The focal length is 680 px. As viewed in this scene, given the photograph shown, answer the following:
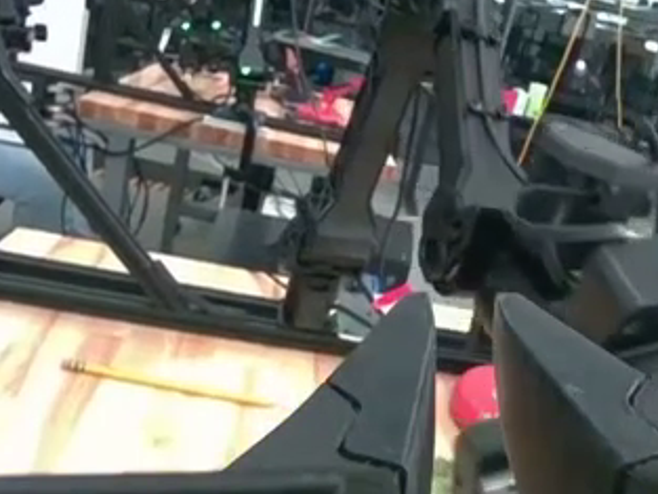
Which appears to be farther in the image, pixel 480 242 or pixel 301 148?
pixel 301 148

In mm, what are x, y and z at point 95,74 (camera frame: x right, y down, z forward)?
(-614, -461, 1874)

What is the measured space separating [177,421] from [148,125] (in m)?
1.23

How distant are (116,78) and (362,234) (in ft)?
5.02

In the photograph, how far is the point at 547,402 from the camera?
78 mm

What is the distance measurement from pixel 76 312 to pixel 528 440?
2.276 ft

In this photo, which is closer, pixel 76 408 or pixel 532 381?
pixel 532 381

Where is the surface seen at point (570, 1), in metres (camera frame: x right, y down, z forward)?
(1.746, -1.781, 4.688)

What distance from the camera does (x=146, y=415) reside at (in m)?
0.59

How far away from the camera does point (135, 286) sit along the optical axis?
760 mm

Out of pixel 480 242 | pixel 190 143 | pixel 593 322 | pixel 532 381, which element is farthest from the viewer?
pixel 190 143

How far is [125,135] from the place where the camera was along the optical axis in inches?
67.60

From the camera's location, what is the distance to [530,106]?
447.7cm

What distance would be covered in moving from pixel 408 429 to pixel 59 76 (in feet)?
6.14

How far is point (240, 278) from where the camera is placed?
2.828 ft

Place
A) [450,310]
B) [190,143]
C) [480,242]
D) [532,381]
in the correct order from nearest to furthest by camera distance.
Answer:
[532,381] → [480,242] → [450,310] → [190,143]

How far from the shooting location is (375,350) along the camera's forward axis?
84 mm

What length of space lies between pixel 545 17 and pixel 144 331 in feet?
15.43

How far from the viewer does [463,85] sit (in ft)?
1.52

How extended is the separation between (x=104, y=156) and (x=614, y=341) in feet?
5.34

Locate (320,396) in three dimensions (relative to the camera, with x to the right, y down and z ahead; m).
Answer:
(-0.001, 0.015, 0.071)

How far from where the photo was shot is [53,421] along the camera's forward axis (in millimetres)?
561
